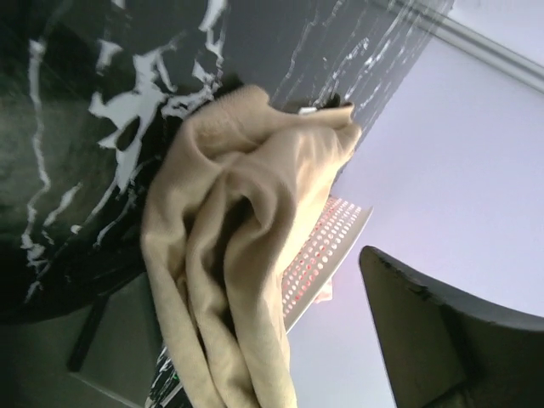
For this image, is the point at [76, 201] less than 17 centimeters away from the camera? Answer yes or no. yes
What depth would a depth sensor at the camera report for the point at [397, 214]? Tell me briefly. Somewhere near 70.6 centimeters.
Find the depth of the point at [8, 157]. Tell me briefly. Somewhere near 6.0 centimeters.
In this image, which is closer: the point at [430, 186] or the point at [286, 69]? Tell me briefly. Going with the point at [286, 69].
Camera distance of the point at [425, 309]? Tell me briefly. 8.5 centimeters or so.
